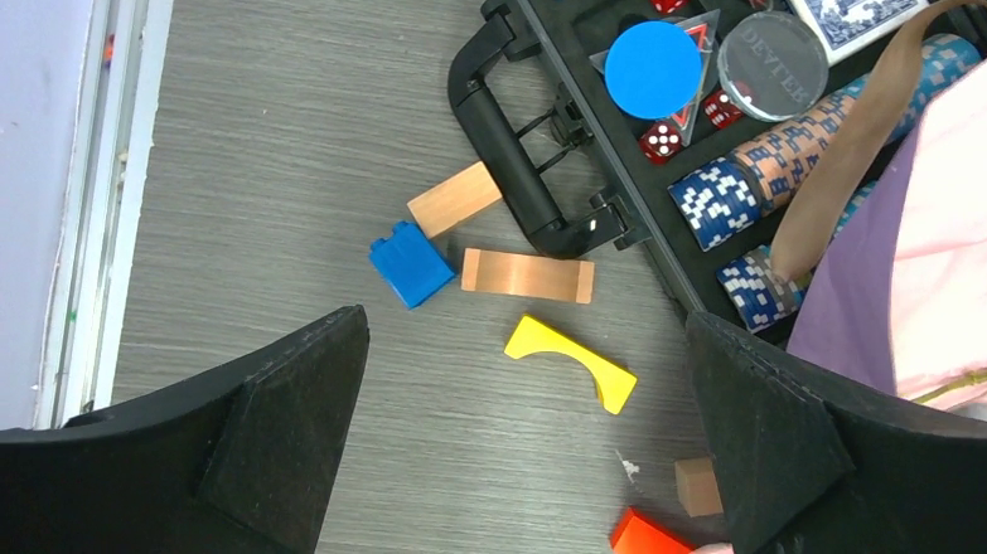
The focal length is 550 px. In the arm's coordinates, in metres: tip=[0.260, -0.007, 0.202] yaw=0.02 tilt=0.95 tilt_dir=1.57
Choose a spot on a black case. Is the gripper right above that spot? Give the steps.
Black case: at (555, 30)
Where the gripper would land: (518, 306)
Offset right in the picture ≈ 0.019 m
Offset up in the picture ≈ 0.149 m
Picture right, in the arm's axes = (cos(yaw), sin(yaw)) = (cos(0.02), sin(0.02)) = (1.000, 0.020)
Picture up, in the arm's axes = (-sin(yaw), cos(yaw)) = (-0.020, 1.000)
Move = offset right × picture right + offset up × picture up = 0.019 × (1.000, 0.020) + 0.149 × (-0.020, 1.000) = (0.016, 0.149) m
Target = tip + move = (0.260, -0.007) + (0.016, 0.149) = (0.276, 0.142) m
Length of the move = √(0.016² + 0.149²) = 0.150 m
Lined up (within 0.02 m)? 0.150 ≥ 0.02, so no
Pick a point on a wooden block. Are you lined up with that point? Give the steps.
Wooden block: at (458, 198)
Where the gripper would land: (518, 306)
Offset right in the picture ≈ -0.035 m
Offset up in the picture ≈ 0.063 m
Picture right, in the arm's axes = (cos(yaw), sin(yaw)) = (cos(0.02), sin(0.02)) = (1.000, 0.020)
Picture up, in the arm's axes = (-sin(yaw), cos(yaw)) = (-0.020, 1.000)
Move = offset right × picture right + offset up × picture up = -0.035 × (1.000, 0.020) + 0.063 × (-0.020, 1.000) = (-0.036, 0.062) m
Target = tip + move = (0.260, -0.007) + (-0.036, 0.062) = (0.224, 0.055) m
Length of the move = √((-0.036)² + 0.062²) = 0.072 m
Lined up (within 0.02 m)? 0.072 ≥ 0.02, so no
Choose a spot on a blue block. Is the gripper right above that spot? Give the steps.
Blue block: at (410, 263)
Where the gripper would land: (518, 306)
Offset right in the picture ≈ -0.061 m
Offset up in the picture ≈ 0.025 m
Picture right, in the arm's axes = (cos(yaw), sin(yaw)) = (cos(0.02), sin(0.02)) = (1.000, 0.020)
Picture up, in the arm's axes = (-sin(yaw), cos(yaw)) = (-0.020, 1.000)
Move = offset right × picture right + offset up × picture up = -0.061 × (1.000, 0.020) + 0.025 × (-0.020, 1.000) = (-0.061, 0.024) m
Target = tip + move = (0.260, -0.007) + (-0.061, 0.024) = (0.199, 0.017) m
Length of the move = √((-0.061)² + 0.024²) = 0.066 m
Lined up (within 0.02 m)? 0.066 ≥ 0.02, so no
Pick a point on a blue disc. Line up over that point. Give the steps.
Blue disc: at (654, 57)
Where the gripper would land: (518, 306)
Offset right in the picture ≈ 0.071 m
Offset up in the picture ≈ 0.131 m
Picture right, in the arm's axes = (cos(yaw), sin(yaw)) = (cos(0.02), sin(0.02)) = (1.000, 0.020)
Picture up, in the arm's axes = (-sin(yaw), cos(yaw)) = (-0.020, 1.000)
Move = offset right × picture right + offset up × picture up = 0.071 × (1.000, 0.020) + 0.131 × (-0.020, 1.000) = (0.068, 0.132) m
Target = tip + move = (0.260, -0.007) + (0.068, 0.132) = (0.328, 0.125) m
Length of the move = √(0.068² + 0.132²) = 0.148 m
Lined up before the move (within 0.02 m)? 0.148 ≥ 0.02, so no
